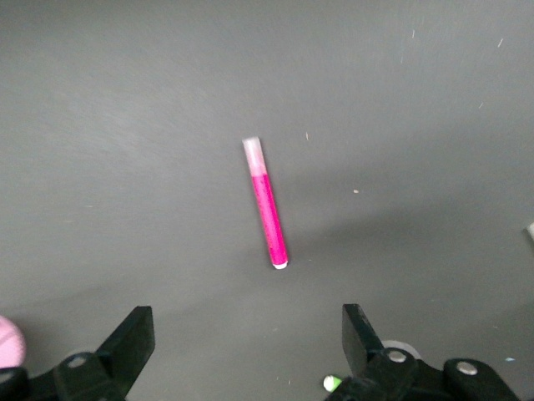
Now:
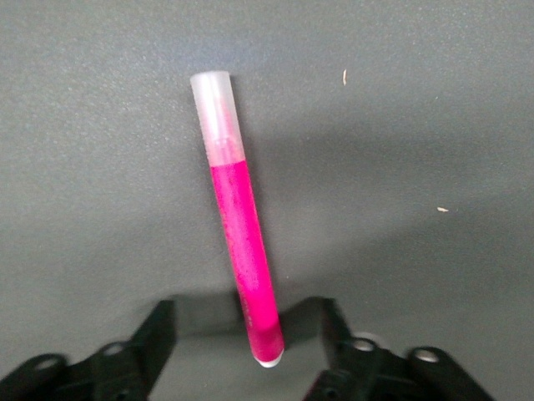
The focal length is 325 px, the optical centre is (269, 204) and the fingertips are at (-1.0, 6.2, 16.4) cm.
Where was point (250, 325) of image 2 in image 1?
[271, 249]
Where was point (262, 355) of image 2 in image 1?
[277, 259]
